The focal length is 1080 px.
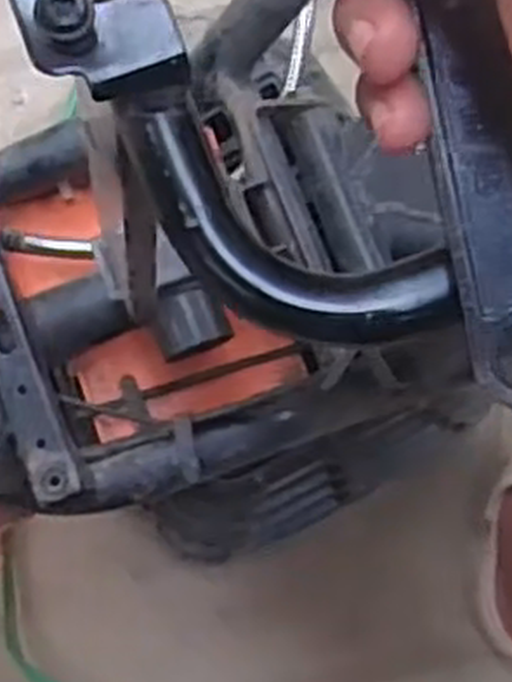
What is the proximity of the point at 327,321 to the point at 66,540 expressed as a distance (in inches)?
25.11

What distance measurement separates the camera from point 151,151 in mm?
244

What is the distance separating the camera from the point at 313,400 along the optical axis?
547 millimetres

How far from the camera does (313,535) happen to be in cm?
83.4

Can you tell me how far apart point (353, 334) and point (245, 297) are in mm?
25

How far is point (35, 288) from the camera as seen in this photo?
0.607m

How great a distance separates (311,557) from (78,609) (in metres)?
0.181

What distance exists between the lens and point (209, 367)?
25.14 inches

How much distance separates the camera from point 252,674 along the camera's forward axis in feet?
2.748

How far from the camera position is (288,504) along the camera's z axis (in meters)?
0.695

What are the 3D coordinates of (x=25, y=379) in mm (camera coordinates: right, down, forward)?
(-120, 19, 562)

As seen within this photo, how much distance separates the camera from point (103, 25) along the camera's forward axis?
235 mm

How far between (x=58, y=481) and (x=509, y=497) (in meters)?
0.365

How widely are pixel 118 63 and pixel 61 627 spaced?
67.4 centimetres

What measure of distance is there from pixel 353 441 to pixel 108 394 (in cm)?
15.3

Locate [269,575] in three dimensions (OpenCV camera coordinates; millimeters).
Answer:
(10, 175, 836)

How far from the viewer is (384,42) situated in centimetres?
21.5

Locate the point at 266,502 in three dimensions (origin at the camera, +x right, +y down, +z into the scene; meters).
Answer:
(0.006, 0.098, 0.676)

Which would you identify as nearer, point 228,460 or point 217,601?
point 228,460
